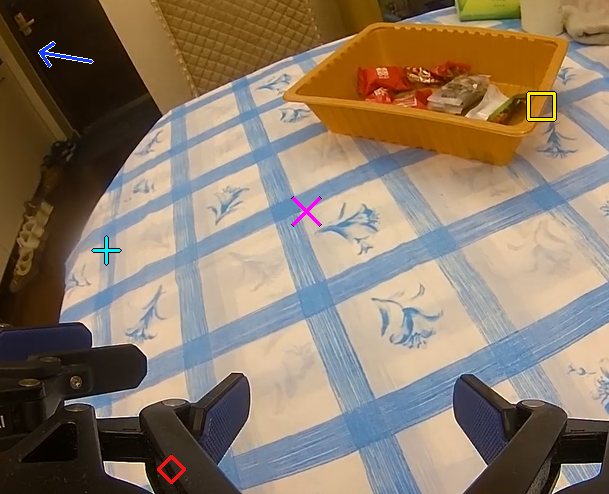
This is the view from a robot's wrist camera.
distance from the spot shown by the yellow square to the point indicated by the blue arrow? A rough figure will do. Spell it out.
three hundred thirty-one centimetres
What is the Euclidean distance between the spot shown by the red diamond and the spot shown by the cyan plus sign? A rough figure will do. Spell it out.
fifty-one centimetres
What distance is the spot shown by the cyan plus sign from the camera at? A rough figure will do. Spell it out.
fifty-two centimetres
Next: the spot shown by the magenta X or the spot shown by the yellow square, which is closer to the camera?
the spot shown by the yellow square
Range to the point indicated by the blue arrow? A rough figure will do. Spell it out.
two hundred fifty-one centimetres
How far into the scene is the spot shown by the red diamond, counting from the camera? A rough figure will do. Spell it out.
six centimetres
